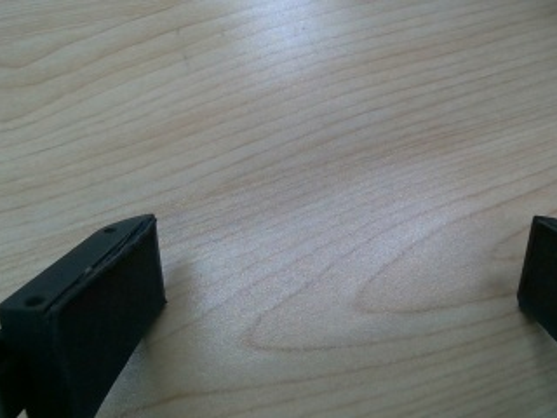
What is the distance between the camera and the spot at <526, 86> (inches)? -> 4.8
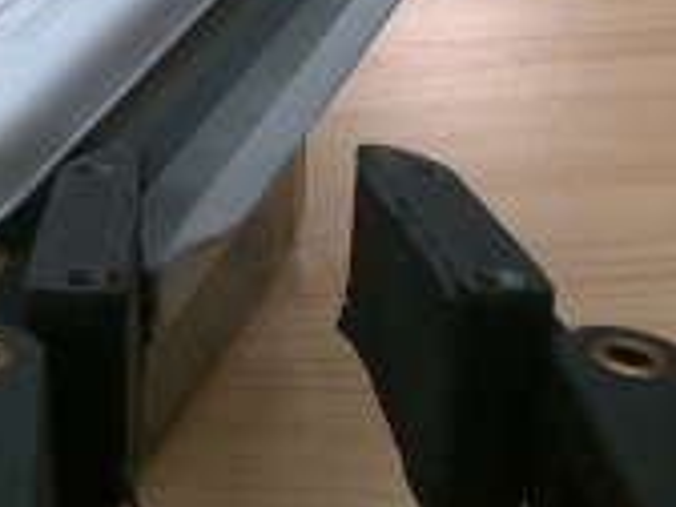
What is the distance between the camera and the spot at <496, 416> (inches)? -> 3.2
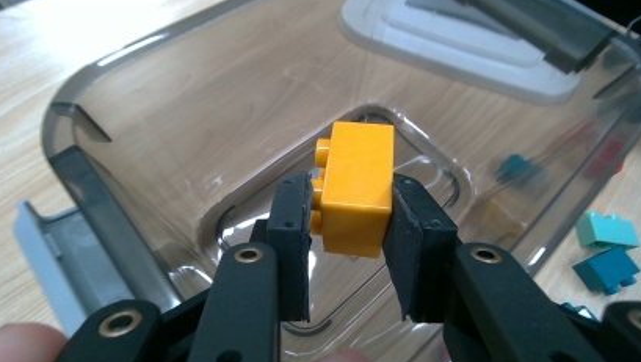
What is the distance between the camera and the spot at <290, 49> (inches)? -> 7.9
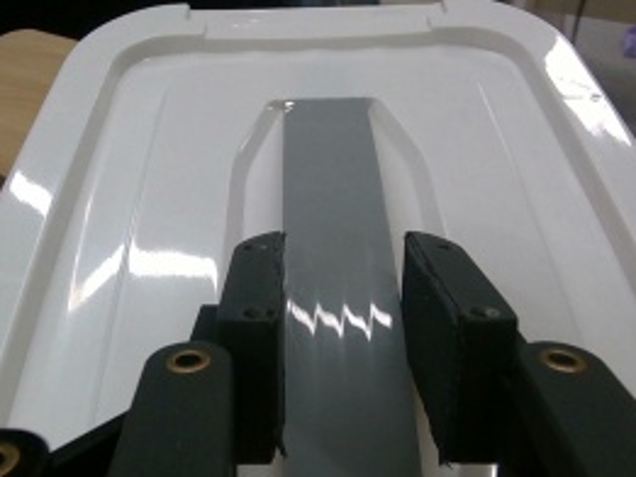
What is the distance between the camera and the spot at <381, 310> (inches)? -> 3.8
